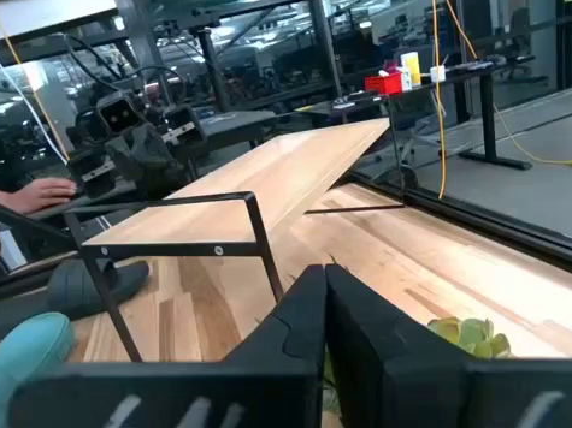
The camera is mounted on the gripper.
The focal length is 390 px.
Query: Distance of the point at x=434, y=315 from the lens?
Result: 0.37 m
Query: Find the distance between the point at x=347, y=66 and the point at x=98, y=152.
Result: 3.93 m
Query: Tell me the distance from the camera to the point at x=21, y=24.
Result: 3.21 m
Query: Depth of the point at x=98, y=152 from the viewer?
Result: 0.55 m
